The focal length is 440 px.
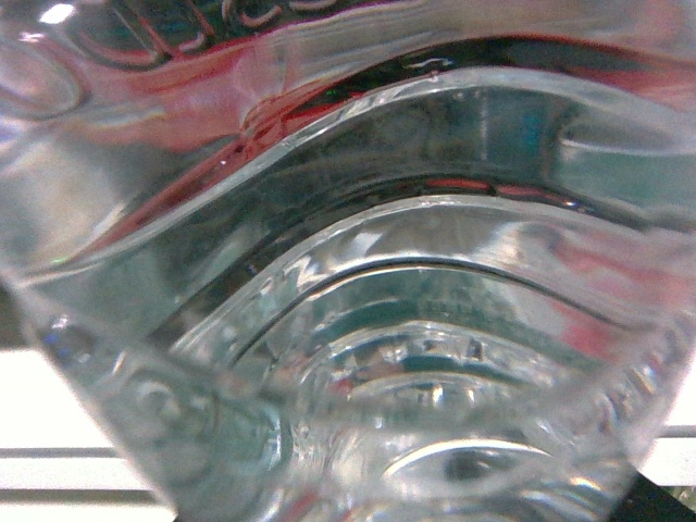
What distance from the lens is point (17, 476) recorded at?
1.058 feet

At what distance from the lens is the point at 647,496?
0.066m

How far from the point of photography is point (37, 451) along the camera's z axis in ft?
1.075

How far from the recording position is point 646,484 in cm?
6.8
